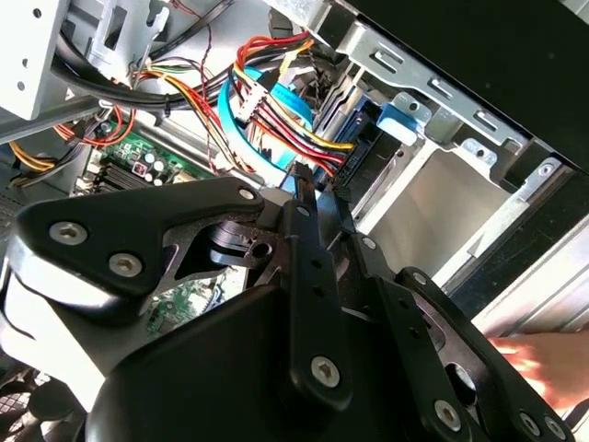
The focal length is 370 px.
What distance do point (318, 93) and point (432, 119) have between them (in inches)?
4.98

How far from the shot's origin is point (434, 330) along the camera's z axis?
110 mm

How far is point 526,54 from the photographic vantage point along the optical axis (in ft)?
0.406

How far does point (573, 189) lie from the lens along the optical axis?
0.144 m

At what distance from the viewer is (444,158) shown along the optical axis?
27.1 cm

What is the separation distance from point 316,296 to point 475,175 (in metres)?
0.170

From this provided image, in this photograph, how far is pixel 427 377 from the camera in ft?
0.240

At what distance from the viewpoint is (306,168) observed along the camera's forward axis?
0.160 metres

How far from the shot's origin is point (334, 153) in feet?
0.531

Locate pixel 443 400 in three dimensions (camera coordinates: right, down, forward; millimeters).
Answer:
(29, 35, 69)

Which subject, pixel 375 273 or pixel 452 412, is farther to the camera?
pixel 375 273

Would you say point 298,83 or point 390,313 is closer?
point 390,313

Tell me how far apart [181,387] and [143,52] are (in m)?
0.241

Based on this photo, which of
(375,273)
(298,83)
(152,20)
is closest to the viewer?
(375,273)

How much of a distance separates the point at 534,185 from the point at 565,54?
5.1 cm

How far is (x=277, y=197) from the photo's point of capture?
0.427 feet

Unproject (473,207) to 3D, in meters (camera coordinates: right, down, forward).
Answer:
(0.095, -0.006, 0.190)

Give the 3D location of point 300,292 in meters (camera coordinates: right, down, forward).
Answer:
(0.002, 0.016, 0.080)

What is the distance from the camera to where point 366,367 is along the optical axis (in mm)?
78

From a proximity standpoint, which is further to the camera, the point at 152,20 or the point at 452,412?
the point at 152,20

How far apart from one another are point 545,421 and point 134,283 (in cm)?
9.5

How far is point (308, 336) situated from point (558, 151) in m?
0.129

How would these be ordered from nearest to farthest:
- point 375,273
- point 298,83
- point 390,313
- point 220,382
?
point 220,382 → point 390,313 → point 375,273 → point 298,83
